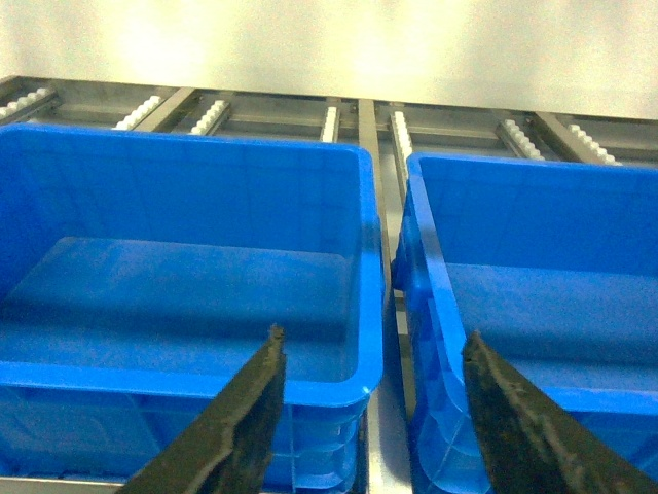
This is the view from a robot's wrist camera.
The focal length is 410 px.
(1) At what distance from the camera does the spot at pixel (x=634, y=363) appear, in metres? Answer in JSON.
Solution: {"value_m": 0.466}
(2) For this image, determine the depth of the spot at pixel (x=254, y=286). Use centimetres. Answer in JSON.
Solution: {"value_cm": 51.5}
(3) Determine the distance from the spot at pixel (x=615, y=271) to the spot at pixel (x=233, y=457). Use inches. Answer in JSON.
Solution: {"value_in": 25.3}
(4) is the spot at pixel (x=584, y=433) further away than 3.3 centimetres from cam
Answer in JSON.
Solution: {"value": true}
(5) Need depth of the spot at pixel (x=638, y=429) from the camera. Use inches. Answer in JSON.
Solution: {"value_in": 9.8}
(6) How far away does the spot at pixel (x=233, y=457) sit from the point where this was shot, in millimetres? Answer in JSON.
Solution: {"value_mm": 66}
